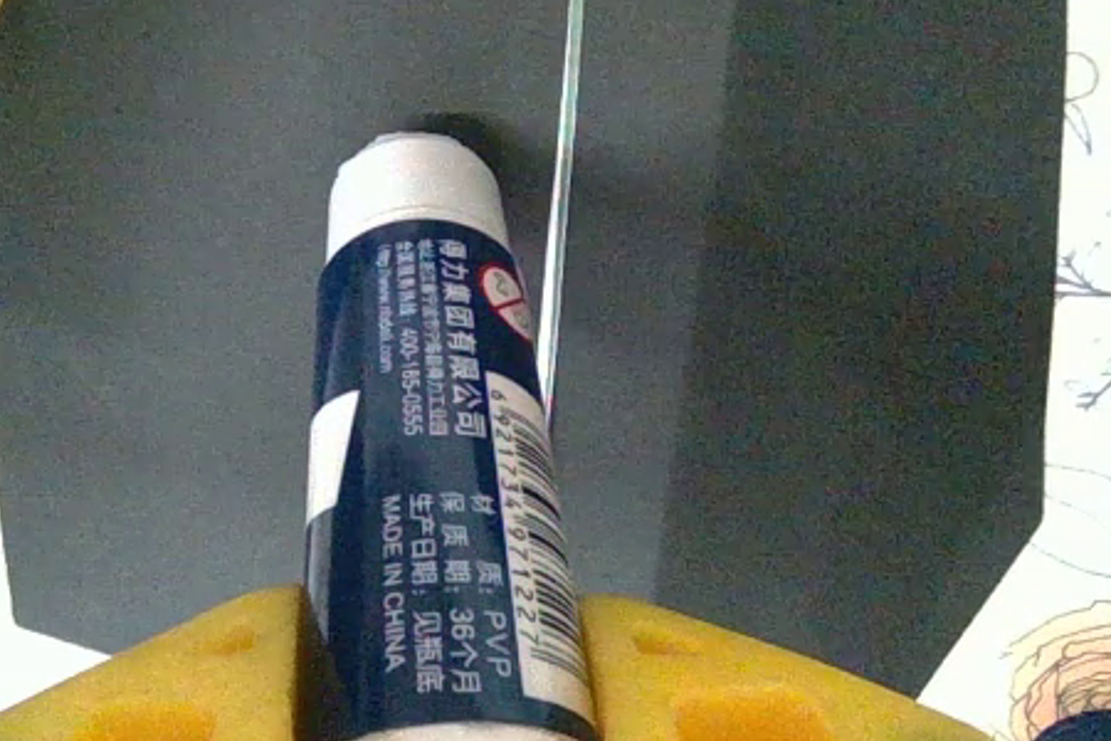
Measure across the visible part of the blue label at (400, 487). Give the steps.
Actual size ≈ 2.3 cm
Edges: (310, 490), (554, 482)
Size in the image = √((554 - 310)² + (490 - 482)²) = 244 px
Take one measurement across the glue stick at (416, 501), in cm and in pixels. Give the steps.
Actual size ≈ 2.3 cm
Edges: (309, 501), (556, 501)
Size in the image = 556 - 309 = 247 px
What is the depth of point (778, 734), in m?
0.072
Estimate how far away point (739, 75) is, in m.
0.120
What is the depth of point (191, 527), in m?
0.174
